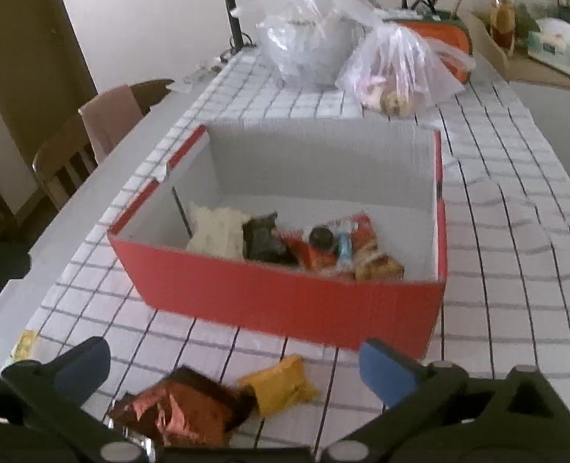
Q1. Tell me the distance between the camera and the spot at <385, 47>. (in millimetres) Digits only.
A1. 576

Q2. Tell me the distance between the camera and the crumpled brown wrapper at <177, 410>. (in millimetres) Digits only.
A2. 241

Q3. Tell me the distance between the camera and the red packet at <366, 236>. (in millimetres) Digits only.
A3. 376

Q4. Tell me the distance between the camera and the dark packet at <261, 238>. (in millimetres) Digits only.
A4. 393

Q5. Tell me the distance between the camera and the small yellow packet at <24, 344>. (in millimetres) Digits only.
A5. 347

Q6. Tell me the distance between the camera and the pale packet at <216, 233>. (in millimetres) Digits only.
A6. 364

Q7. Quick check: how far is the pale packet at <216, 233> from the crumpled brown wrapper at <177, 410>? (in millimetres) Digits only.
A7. 174

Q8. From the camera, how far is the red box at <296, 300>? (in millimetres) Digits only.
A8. 282

